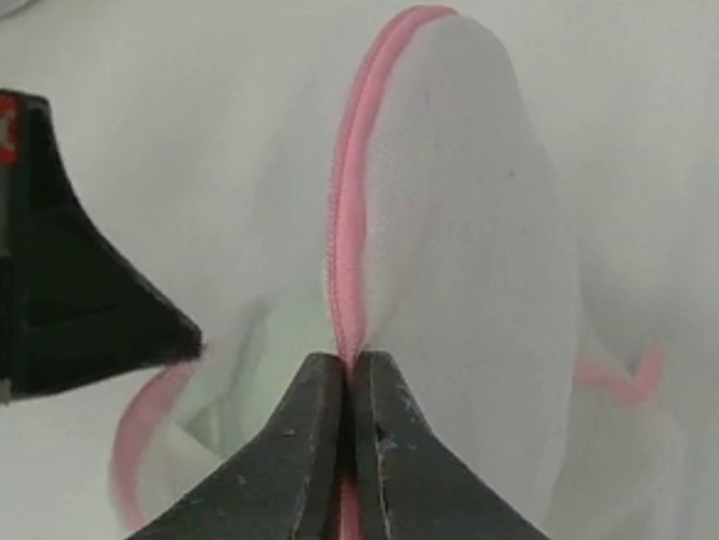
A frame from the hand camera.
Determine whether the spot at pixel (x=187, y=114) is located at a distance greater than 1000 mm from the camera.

No

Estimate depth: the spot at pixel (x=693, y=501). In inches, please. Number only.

13.7

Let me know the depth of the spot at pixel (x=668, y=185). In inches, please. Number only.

16.0

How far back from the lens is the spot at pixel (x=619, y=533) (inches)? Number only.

13.9

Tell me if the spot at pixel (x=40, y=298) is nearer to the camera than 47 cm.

Yes

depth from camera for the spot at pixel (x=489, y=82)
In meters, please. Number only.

0.208

